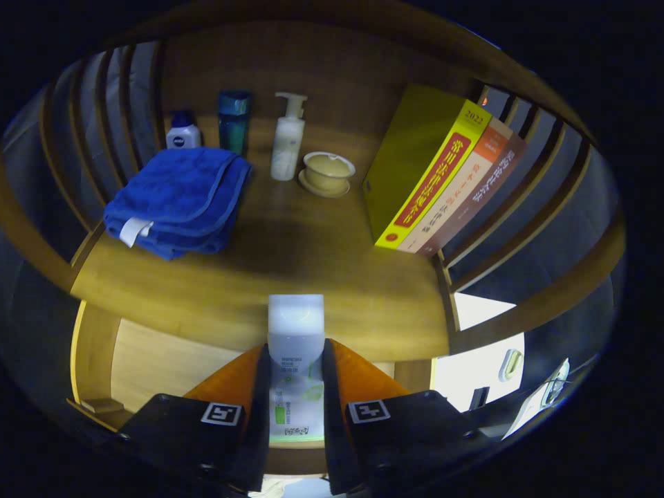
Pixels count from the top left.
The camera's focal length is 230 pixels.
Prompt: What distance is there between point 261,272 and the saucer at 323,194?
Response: It's about 208 mm.

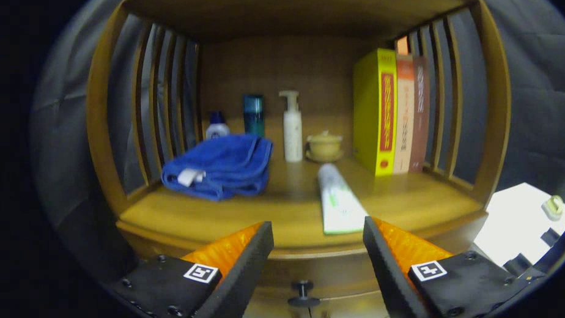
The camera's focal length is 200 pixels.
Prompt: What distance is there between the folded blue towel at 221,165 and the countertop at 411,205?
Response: It's about 323 mm.

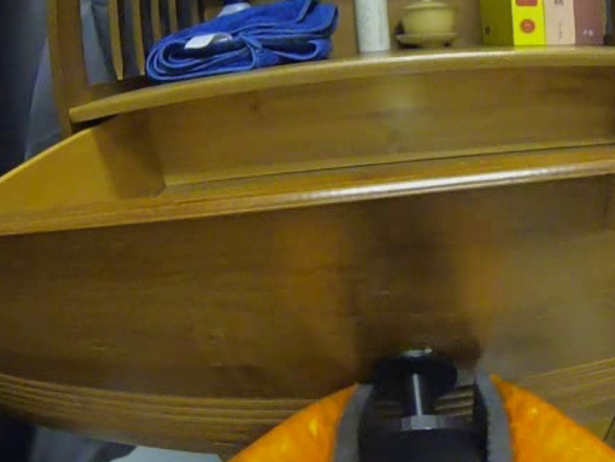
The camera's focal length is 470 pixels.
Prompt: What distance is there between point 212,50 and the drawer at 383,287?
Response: It's about 426 mm.

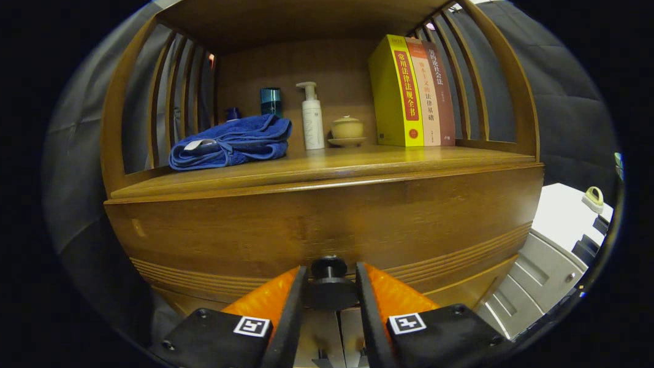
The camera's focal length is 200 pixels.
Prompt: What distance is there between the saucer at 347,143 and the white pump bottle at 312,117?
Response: It's about 118 mm.

